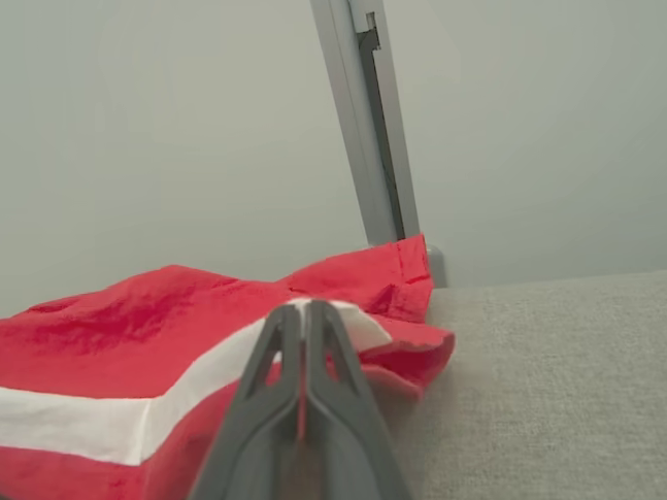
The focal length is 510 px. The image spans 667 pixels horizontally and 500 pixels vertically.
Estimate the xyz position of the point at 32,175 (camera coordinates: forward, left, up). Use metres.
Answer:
(0.695, 0.429, 0.106)

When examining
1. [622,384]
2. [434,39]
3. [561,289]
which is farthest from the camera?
[434,39]

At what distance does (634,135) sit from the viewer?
1.728 feet

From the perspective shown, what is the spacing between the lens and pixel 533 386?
8.62 inches

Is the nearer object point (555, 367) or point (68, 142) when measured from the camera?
point (555, 367)

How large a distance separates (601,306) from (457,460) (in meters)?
0.127

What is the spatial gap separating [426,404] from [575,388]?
6.0 cm

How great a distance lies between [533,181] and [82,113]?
1.795ft

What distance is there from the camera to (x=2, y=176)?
706mm

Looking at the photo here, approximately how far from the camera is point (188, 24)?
55.8 cm

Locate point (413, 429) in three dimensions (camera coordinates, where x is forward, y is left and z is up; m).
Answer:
(0.209, -0.032, -0.074)

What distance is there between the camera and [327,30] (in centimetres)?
53.7

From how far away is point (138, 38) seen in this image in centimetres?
57.4

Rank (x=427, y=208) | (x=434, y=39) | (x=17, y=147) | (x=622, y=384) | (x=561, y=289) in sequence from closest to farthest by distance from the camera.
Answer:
(x=622, y=384), (x=561, y=289), (x=434, y=39), (x=427, y=208), (x=17, y=147)

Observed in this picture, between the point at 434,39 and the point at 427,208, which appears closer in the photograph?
the point at 434,39

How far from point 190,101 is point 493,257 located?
0.405 metres

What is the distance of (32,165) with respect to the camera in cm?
68.7

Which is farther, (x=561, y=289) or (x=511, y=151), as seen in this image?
(x=511, y=151)

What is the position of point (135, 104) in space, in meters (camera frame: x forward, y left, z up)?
(0.614, 0.244, 0.178)

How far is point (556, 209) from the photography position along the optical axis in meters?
0.580

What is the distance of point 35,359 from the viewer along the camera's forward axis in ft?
0.788

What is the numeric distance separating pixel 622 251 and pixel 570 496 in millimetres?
489

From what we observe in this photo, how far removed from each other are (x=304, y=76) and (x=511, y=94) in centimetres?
21.5
